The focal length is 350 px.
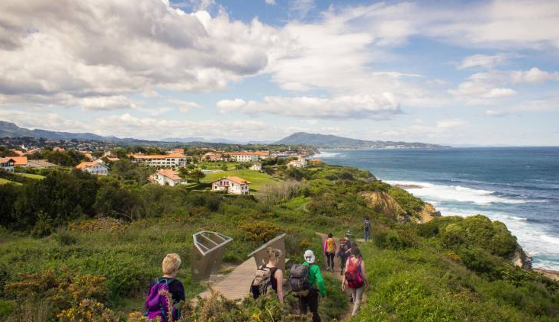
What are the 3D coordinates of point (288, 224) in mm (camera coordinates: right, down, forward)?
(498, 3361, 18185)

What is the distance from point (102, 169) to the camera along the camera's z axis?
235 ft

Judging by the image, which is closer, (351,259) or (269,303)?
(269,303)

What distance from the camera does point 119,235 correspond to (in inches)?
512

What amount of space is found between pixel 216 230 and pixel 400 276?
26.2 feet

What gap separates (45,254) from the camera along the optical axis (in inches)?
370

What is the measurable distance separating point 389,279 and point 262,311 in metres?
4.86

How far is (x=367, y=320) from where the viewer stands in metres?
6.13

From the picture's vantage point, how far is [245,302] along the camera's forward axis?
525 cm

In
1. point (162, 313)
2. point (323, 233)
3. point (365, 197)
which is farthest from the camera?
point (365, 197)

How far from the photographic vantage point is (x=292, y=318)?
174 inches

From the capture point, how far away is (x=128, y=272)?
801cm

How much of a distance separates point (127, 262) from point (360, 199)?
103ft

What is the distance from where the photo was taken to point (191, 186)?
51.8 m

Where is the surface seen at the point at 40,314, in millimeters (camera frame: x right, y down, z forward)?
(-3462, 2237, 5143)

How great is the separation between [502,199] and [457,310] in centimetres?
5520

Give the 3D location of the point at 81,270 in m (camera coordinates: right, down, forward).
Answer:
(-4.45, 2.48, 7.96)

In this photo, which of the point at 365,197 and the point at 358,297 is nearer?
the point at 358,297

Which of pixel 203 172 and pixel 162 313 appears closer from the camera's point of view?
pixel 162 313

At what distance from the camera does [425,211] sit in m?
41.0

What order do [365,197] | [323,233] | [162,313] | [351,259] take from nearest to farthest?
[162,313] → [351,259] → [323,233] → [365,197]

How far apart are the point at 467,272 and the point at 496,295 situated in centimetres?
230

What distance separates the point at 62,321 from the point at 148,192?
65.4ft
